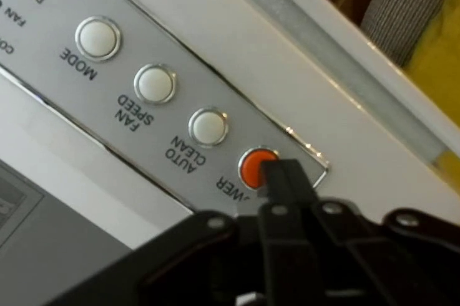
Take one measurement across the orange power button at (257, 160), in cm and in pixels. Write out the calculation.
Actual span ≈ 1.6 cm
Endpoints: (244, 184), (265, 147)
Apparent span = sqrt((265 - 244)^2 + (184 - 147)^2) = 43 px
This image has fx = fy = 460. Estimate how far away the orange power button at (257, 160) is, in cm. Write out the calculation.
Distance = focal length * actual span / apparent span = 460 * 1.6 / 43 = 17.1 cm
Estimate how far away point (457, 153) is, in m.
0.20
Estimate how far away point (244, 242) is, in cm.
12.2
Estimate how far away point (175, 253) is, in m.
0.11
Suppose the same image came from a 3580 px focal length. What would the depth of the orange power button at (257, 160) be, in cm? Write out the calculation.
Distance = focal length * actual span / apparent span = 3580 * 1.6 / 43 = 133.2 cm
